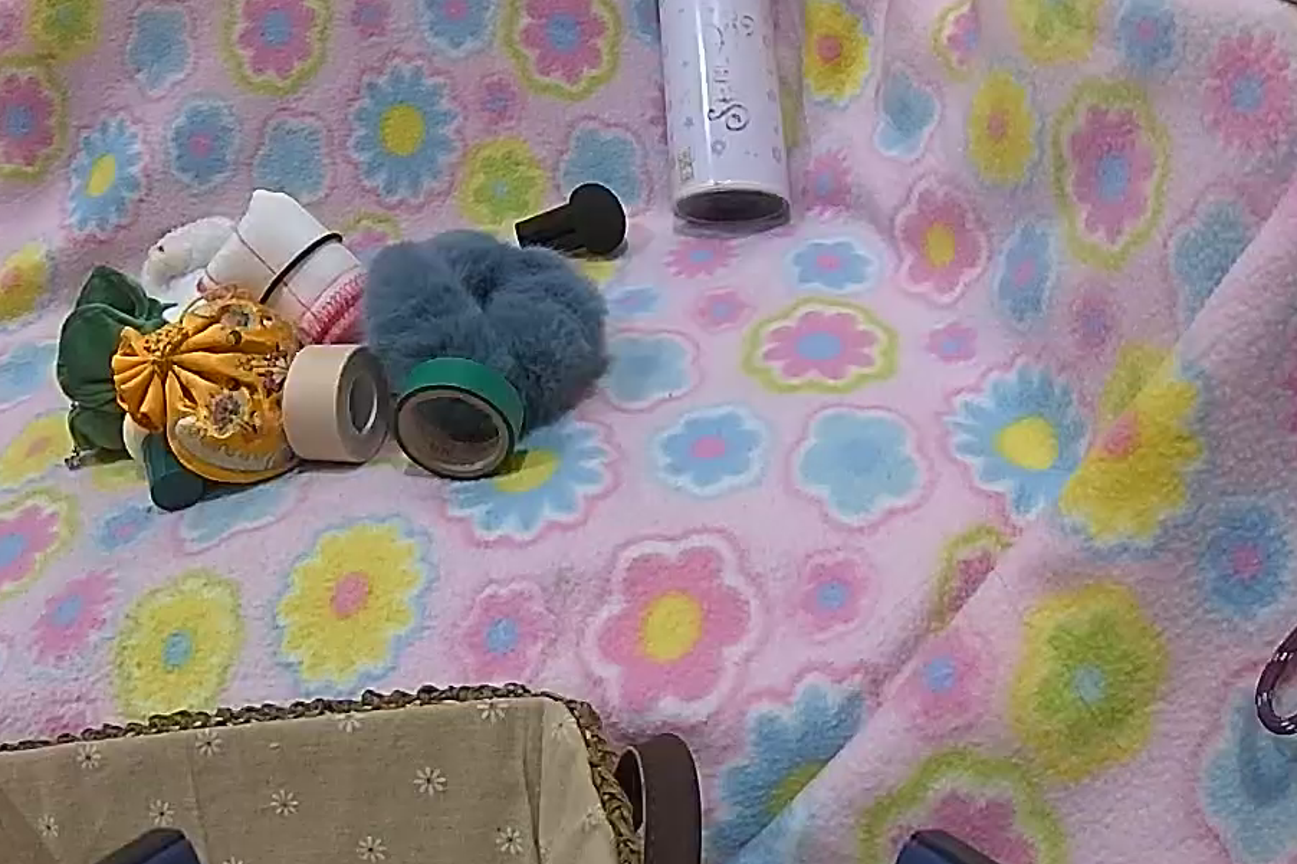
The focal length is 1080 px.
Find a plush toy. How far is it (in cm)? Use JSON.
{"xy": [485, 301], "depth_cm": 43.4}
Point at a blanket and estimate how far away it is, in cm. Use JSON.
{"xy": [948, 495], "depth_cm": 35.3}
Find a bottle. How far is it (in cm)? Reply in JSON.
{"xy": [725, 125], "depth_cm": 51.1}
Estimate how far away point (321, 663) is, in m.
0.355
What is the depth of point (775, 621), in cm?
33.8
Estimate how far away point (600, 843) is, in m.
0.268
